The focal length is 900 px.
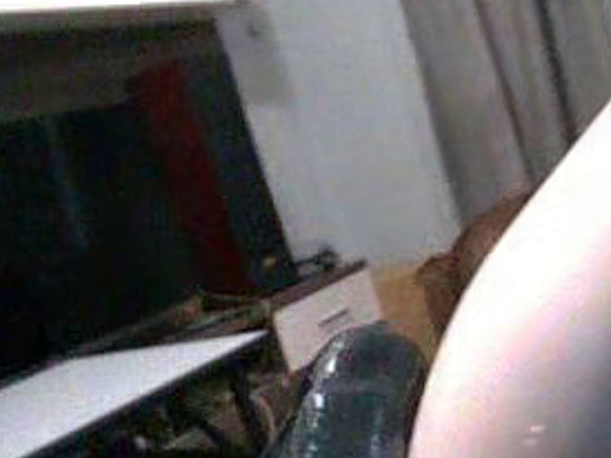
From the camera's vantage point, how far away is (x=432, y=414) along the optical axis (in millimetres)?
66

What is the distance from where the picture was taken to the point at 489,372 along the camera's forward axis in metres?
0.061

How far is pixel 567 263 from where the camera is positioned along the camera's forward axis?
0.059 meters

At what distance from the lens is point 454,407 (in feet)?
0.209

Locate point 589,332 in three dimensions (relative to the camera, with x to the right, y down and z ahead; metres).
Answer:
(0.018, 0.007, 0.056)

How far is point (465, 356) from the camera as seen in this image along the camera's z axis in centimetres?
6.4

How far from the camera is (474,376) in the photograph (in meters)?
0.063

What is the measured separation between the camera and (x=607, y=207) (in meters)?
0.058

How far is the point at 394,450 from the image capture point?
0.066 m

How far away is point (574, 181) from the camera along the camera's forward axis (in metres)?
0.061
